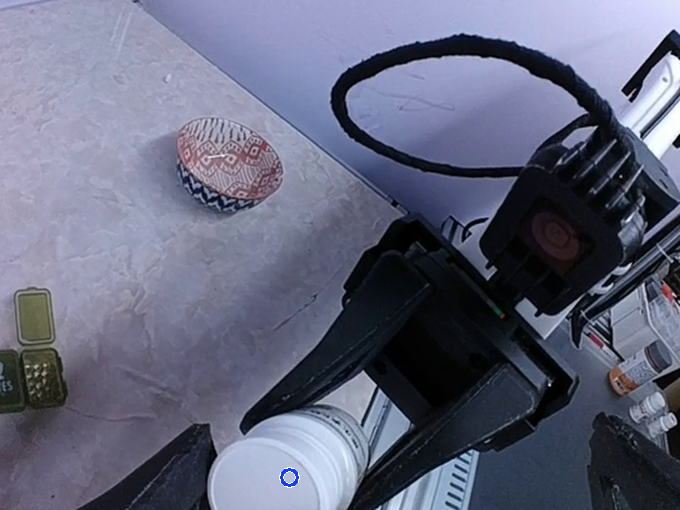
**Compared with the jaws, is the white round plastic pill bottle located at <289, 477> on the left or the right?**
left

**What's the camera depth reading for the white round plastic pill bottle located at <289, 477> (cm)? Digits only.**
8.2

